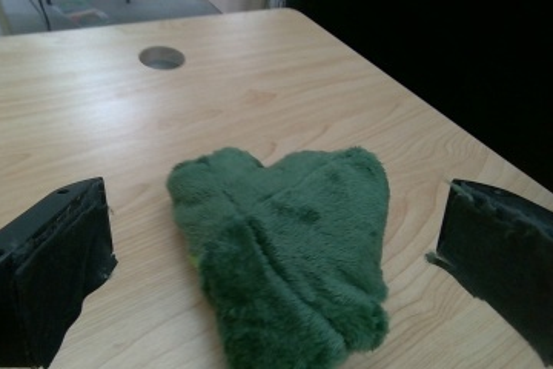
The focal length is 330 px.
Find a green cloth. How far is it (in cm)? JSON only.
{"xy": [281, 223], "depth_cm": 16.4}
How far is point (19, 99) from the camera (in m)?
0.28
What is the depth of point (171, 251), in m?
0.21
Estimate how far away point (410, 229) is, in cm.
25.5
